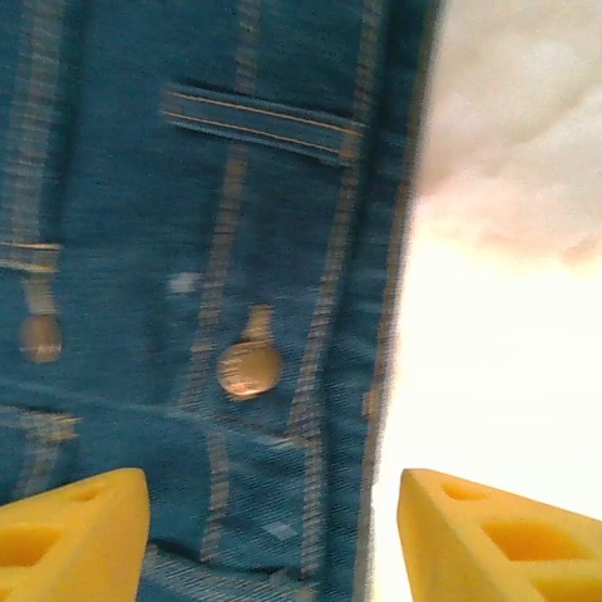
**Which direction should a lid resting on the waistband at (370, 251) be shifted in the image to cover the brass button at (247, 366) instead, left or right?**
left

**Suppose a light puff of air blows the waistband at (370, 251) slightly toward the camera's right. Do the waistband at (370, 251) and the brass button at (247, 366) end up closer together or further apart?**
further apart

